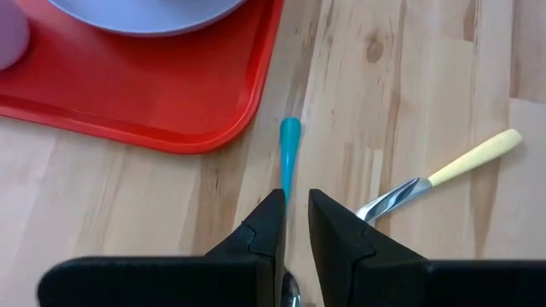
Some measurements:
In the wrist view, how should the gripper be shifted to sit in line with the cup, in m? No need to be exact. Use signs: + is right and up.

[-0.24, 0.08]

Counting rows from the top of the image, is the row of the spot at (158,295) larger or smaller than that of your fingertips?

larger

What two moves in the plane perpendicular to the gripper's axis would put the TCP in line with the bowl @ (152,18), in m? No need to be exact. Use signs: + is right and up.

[-0.13, 0.09]

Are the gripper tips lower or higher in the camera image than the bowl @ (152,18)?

lower

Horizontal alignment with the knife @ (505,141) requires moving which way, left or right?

right

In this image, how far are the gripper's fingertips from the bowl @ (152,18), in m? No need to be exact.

0.26

